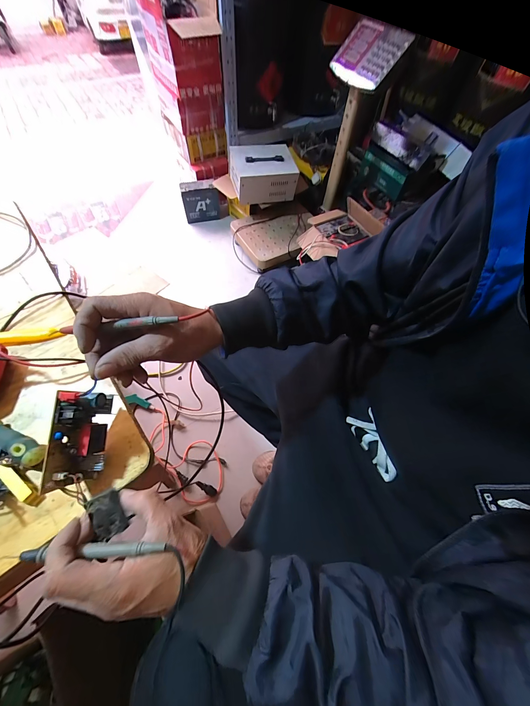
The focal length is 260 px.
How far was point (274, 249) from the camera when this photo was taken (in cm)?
113.5

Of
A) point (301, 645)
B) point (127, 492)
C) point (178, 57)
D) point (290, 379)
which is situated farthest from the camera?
point (178, 57)

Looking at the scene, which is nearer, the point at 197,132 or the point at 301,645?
the point at 301,645

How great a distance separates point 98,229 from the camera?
1226mm

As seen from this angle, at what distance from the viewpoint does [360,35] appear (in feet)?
2.597

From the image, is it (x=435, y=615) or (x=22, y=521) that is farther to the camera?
(x=22, y=521)

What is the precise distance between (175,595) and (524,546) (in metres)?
0.270

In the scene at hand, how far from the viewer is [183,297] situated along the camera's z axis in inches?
45.81

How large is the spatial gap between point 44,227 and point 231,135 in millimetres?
974

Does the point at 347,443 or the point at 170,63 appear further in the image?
the point at 170,63

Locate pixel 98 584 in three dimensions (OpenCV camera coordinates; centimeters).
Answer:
(-12.9, 18.0, 20.0)

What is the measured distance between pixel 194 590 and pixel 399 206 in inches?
57.61

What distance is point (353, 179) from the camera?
1.313 meters

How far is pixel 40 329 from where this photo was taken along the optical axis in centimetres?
38.5

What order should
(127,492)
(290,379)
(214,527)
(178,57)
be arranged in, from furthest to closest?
1. (178,57)
2. (214,527)
3. (290,379)
4. (127,492)

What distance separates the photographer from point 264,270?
1172mm

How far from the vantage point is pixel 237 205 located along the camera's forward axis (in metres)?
1.256

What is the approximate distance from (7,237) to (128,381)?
0.494 meters

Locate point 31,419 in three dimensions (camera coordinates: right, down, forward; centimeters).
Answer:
(-29.6, 8.4, 32.5)

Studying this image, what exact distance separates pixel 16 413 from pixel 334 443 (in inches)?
17.25

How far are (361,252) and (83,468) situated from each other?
0.425 m

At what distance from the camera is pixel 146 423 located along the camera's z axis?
2.741ft

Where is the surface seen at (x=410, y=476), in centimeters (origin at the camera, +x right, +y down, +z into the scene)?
(18.5, 15.7, 32.7)
